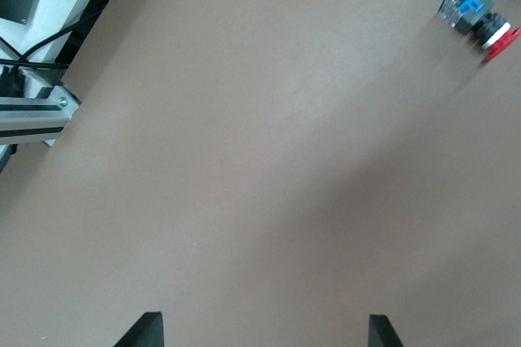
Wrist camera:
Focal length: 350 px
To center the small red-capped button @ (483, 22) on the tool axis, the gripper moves 8.0 inches to the right and 8.3 inches up.
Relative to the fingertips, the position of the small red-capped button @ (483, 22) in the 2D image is higher.
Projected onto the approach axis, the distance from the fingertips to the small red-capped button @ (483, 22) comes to 8.1 inches.
